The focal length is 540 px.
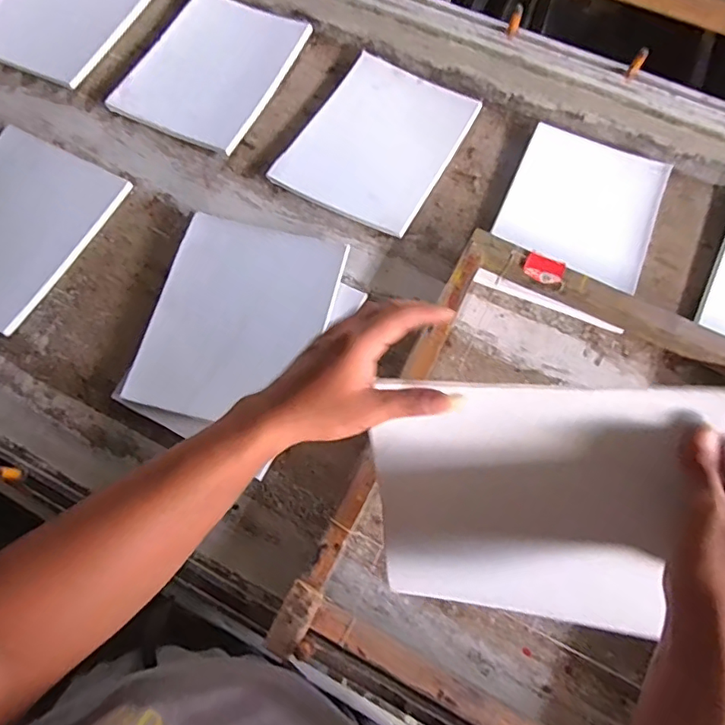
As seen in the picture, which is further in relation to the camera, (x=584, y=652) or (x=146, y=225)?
(x=146, y=225)

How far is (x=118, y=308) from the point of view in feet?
2.315

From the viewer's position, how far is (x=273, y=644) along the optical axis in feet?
1.780

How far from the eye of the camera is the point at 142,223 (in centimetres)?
74.1

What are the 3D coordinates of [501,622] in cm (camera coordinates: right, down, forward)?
(15.1, 28.1, 60.7)

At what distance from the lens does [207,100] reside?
2.575ft

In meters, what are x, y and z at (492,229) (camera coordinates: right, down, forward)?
(0.181, -0.186, 0.745)

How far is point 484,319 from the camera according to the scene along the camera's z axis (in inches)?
28.00

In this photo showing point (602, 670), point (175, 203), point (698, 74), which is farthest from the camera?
point (698, 74)

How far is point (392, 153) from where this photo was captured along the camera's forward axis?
29.87 inches

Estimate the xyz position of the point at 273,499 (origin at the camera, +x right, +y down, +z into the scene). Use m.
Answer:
(-0.105, 0.161, 0.649)

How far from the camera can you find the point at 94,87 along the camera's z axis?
0.807 m

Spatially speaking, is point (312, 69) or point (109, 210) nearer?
point (109, 210)

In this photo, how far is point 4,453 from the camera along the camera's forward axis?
0.620 meters

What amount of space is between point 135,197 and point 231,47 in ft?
0.937

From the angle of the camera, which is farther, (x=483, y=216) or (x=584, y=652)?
(x=483, y=216)

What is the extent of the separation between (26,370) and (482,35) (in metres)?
0.809

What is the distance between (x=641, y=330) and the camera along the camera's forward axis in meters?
0.679

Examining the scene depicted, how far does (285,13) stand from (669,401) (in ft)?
2.694

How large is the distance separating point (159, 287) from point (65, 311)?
0.132 m

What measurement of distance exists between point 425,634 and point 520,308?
40.9 centimetres

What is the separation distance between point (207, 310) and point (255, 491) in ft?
0.753

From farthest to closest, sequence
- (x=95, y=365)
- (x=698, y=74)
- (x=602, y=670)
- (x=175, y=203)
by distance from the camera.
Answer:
(x=698, y=74)
(x=175, y=203)
(x=95, y=365)
(x=602, y=670)
